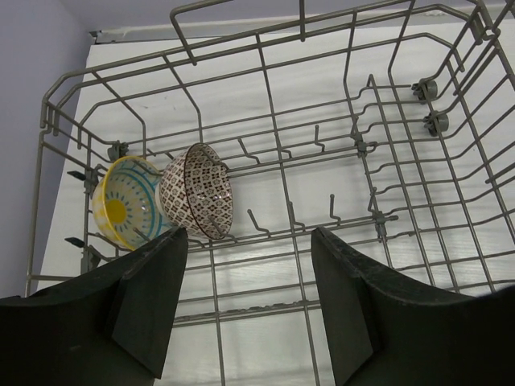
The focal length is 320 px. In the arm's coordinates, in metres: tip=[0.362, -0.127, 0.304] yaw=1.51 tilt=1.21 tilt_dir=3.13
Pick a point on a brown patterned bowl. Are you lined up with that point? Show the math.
Brown patterned bowl: pixel (194, 192)
Where the gripper would land, going straight down: (283, 274)
Gap right in the picture ≈ -0.112 m
Gap up in the picture ≈ 0.105 m
Picture right, in the arm's axes = (cos(yaw), sin(yaw)) = (cos(1.51), sin(1.51)) = (0.061, 0.998)
Picture up, in the arm's axes = (-sin(yaw), cos(yaw)) = (-0.998, 0.061)
Move = gap right · picture right + gap up · picture up = -0.112 · (0.061, 0.998) + 0.105 · (-0.998, 0.061) = (-0.112, -0.105) m
Target = tip + move = (0.362, -0.127) + (-0.112, -0.105) = (0.250, -0.232) m
Length of the move = √((-0.112)² + (-0.105)²) = 0.154 m
Lined up (within 0.02 m)? 0.154 ≥ 0.02, so no
